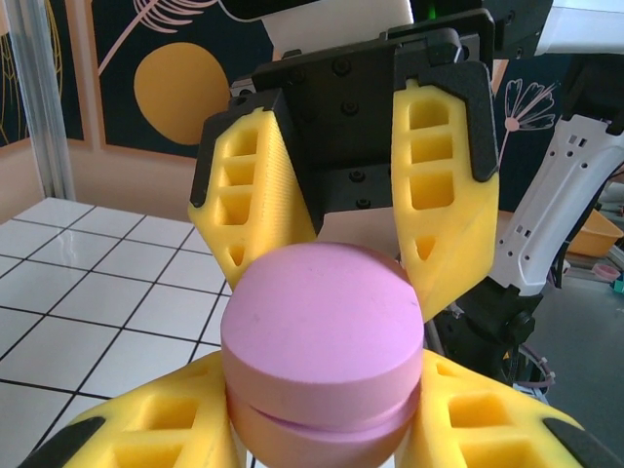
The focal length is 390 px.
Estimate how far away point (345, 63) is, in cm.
13.0
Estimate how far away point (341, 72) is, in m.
0.13
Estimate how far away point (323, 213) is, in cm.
17.7
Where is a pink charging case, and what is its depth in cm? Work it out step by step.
Position in the image: (322, 331)
Edges: (222, 355), (422, 355)
Span in pixels = 422 - 222 = 200 px
Actual span: about 3.6 cm
Distance from the camera = focal length * actual span / span in pixels = 390 * 3.6 / 200 = 7.0 cm
